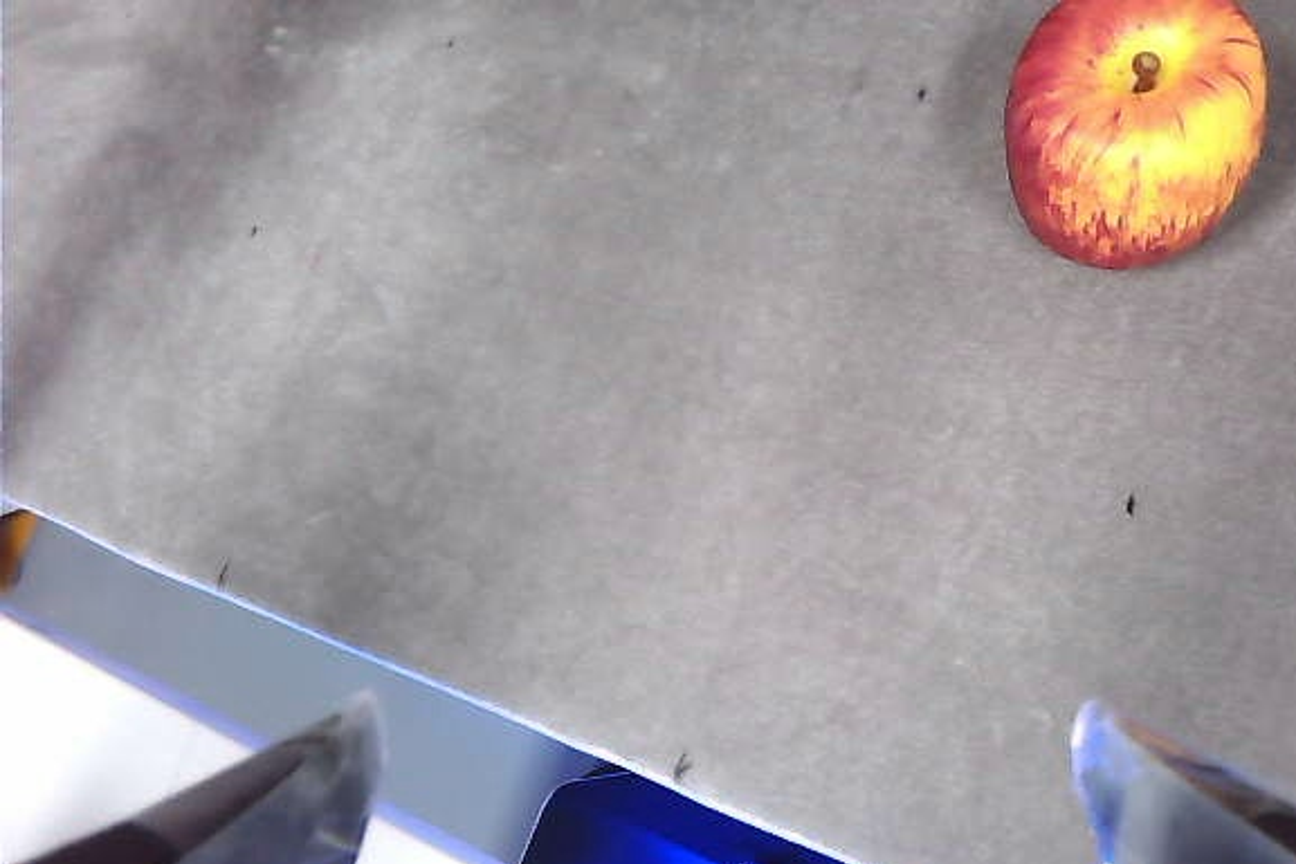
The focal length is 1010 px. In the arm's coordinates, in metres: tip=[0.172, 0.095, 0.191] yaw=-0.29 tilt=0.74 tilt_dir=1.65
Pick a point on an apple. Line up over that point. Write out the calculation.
Apple: at (1135, 95)
Where the gripper would land: (929, 804)
Error right in the picture ≈ 0.072 m
Error up in the picture ≈ 0.177 m
Picture right, in the arm's axes = (cos(yaw), sin(yaw)) = (cos(-0.29), sin(-0.29)) = (0.958, -0.286)
Picture up, in the arm's axes = (-sin(yaw), cos(yaw)) = (0.286, 0.958)
Move = error right × picture right + error up × picture up = 0.072 × (0.958, -0.286) + 0.177 × (0.286, 0.958) = (0.120, 0.149) m
New position = tip + move = (0.172, 0.095) + (0.120, 0.149) = (0.292, 0.244) m
Distance to move = √(0.120² + 0.149²) = 0.191 m
Already lined up (within 0.02 m)? 0.191 ≥ 0.02, so no
